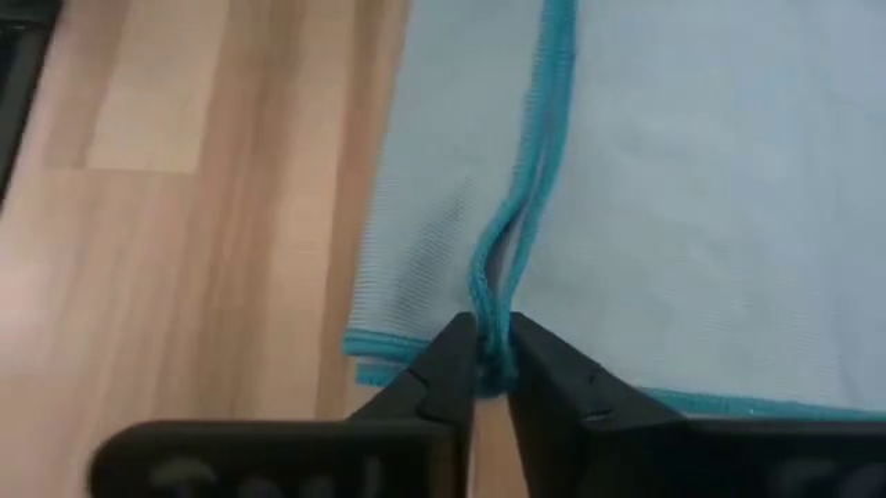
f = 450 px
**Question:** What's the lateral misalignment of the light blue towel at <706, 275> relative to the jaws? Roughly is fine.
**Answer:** Estimate: 7 centimetres to the right.

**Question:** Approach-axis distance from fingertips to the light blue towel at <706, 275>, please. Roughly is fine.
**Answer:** 3 centimetres.

